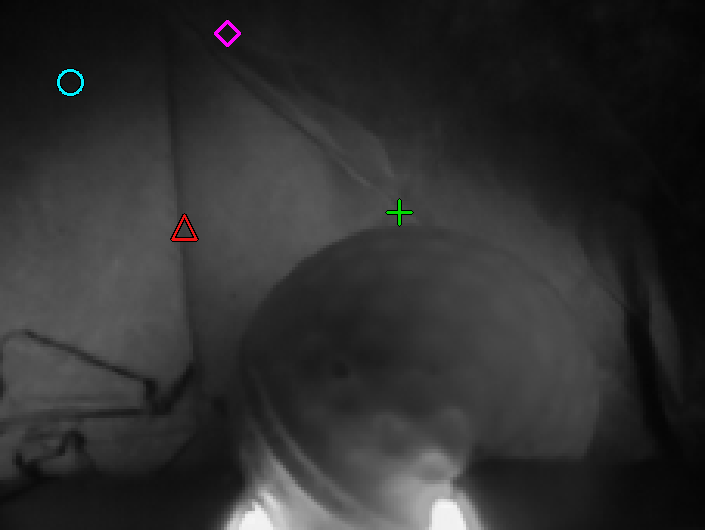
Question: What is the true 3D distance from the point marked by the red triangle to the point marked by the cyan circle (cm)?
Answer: Best guess: 2.2 centimeters.

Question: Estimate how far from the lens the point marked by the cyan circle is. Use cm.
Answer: The camera is 6.7 centimeters from the point marked by the cyan circle.

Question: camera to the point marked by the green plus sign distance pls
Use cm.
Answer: Around 7.6 centimeters.

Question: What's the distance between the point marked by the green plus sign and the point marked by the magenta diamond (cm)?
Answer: ~3.2 centimeters

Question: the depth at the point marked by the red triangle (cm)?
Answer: The depth is 6.8 centimeters.

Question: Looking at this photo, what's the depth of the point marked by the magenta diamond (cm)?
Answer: Looks like 7.2 centimeters.

